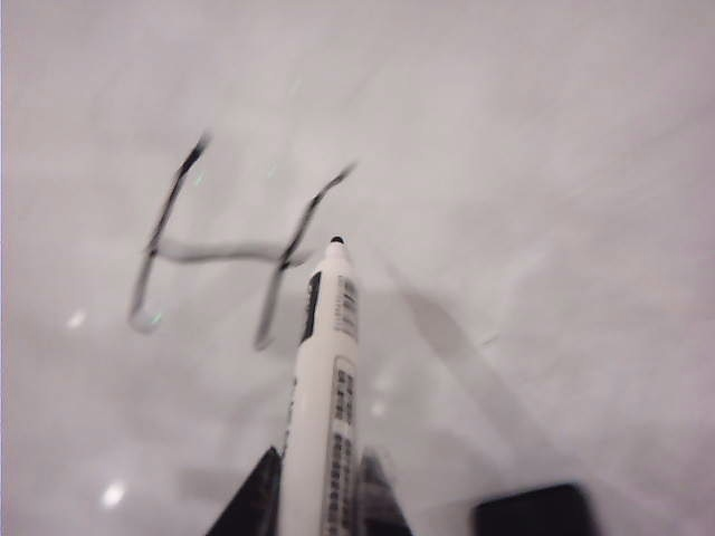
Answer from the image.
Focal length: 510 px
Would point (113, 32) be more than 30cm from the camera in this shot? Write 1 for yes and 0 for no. 0
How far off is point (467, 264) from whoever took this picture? roughly 18.9cm
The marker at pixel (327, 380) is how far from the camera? roughly 10.9cm
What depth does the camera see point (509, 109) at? roughly 16.9cm
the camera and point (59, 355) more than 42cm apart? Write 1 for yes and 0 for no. 0
